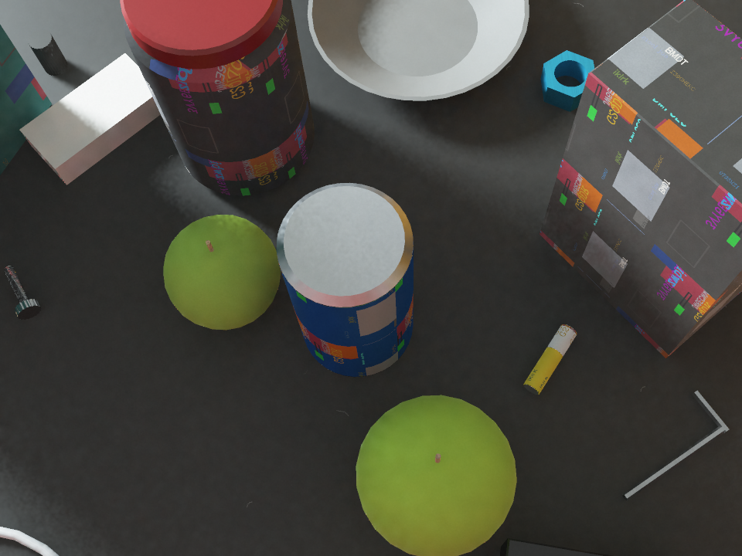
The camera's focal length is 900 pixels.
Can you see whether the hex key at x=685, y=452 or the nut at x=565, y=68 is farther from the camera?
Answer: The nut.
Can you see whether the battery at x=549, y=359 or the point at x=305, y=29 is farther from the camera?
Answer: The point at x=305, y=29.
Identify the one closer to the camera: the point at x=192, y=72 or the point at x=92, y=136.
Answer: The point at x=192, y=72.
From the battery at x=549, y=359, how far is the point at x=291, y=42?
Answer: 0.229 m.
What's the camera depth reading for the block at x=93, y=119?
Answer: 0.581 m.
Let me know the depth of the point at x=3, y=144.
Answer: 0.581 m.
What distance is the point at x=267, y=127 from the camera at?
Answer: 0.512 m.
